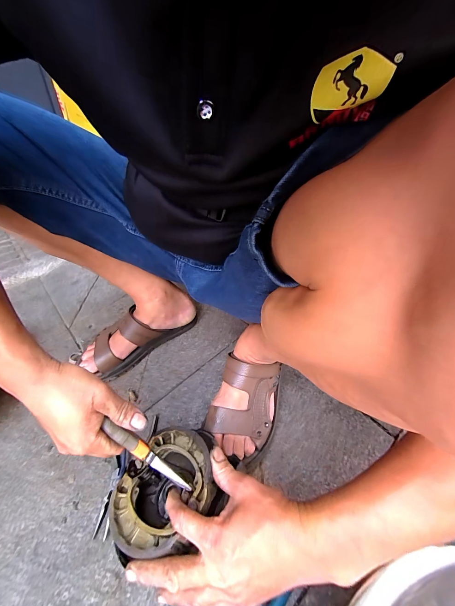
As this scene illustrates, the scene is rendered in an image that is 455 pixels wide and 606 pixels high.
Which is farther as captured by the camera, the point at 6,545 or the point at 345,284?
the point at 6,545

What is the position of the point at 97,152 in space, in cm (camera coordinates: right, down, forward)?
(-17.9, -20.6, 34.0)

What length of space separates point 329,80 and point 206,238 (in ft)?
0.578

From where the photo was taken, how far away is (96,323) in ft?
1.969

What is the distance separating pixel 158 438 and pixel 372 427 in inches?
13.19

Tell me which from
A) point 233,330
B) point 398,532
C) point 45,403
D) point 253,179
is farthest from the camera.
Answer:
point 233,330

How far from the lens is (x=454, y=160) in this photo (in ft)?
0.218

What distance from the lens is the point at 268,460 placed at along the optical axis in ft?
1.293

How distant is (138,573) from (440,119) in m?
0.381

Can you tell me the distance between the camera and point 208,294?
1.161 ft

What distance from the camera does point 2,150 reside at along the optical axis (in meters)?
0.280

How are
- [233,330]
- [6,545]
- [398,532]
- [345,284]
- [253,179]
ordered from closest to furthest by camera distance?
1. [345,284]
2. [253,179]
3. [398,532]
4. [6,545]
5. [233,330]

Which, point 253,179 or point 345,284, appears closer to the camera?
point 345,284

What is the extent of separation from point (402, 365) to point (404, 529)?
199 millimetres

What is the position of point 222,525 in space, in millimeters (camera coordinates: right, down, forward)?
(-5, 205, 244)

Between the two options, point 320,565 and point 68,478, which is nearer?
point 320,565

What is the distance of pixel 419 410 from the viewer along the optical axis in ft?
0.327

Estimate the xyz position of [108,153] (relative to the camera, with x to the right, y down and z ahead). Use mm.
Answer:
(-171, -214, 356)

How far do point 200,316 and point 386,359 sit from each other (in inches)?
20.11

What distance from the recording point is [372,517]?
214mm

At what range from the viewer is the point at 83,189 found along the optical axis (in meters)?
0.322

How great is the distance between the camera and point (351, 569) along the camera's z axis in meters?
0.219

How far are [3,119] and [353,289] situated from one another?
40.7 centimetres
